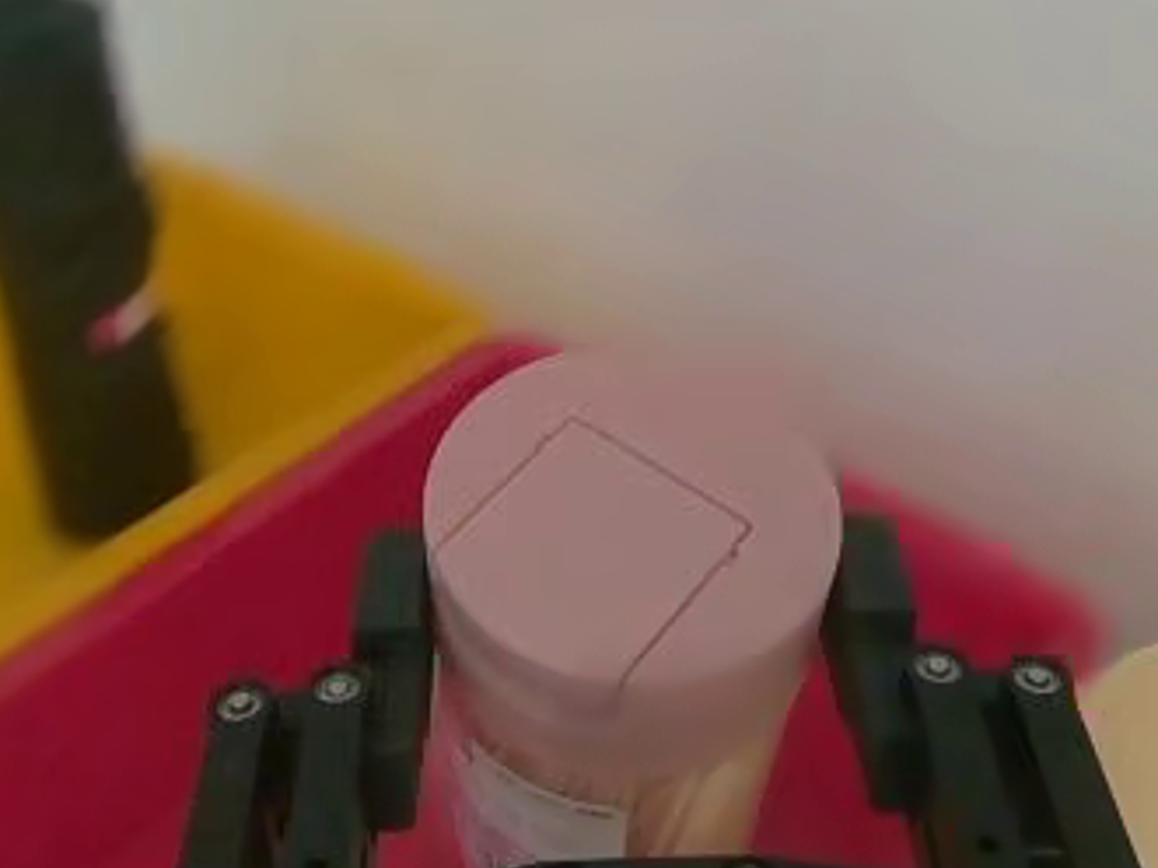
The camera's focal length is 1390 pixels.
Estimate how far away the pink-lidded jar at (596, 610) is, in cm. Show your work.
Real size: about 4.3 cm
Edges: (439, 617), (823, 601)
Apparent size = sqrt((823 - 439)^2 + (617 - 601)^2) = 384 px
Depth = focal length * real size / apparent size = 1390 * 4.3 / 384 = 15.6 cm
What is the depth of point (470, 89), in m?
0.466
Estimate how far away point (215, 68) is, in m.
0.553
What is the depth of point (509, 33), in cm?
44.4
